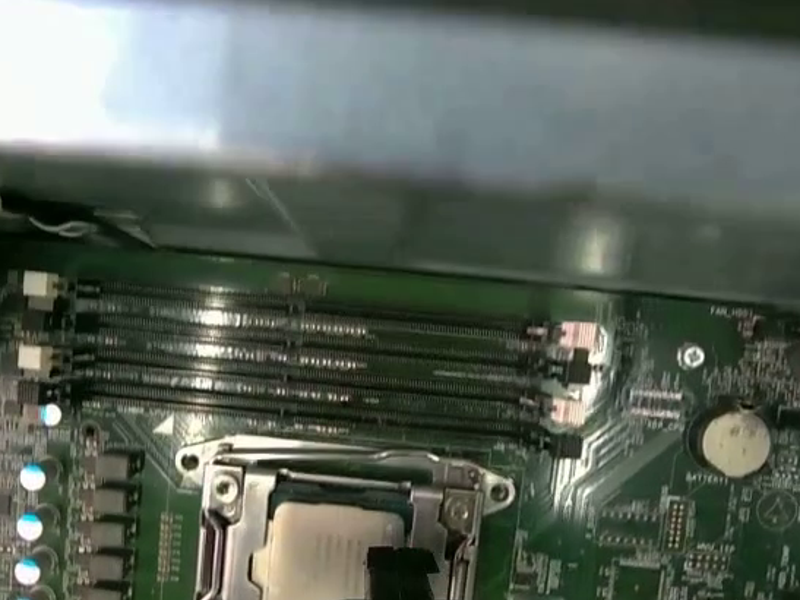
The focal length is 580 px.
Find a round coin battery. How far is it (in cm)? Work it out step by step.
Position in the image: (731, 442)
Endpoints: (701, 444), (771, 444)
Span in pixels = 771 - 701 = 70 px
Real span ~ 2.1 cm
Distance = focal length * real span / span in pixels = 580 * 2.1 / 70 = 17.4 cm
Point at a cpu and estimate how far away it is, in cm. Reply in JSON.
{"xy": [312, 555], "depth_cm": 17.3}
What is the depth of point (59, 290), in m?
0.163
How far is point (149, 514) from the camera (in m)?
0.181
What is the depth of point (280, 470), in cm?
17.6
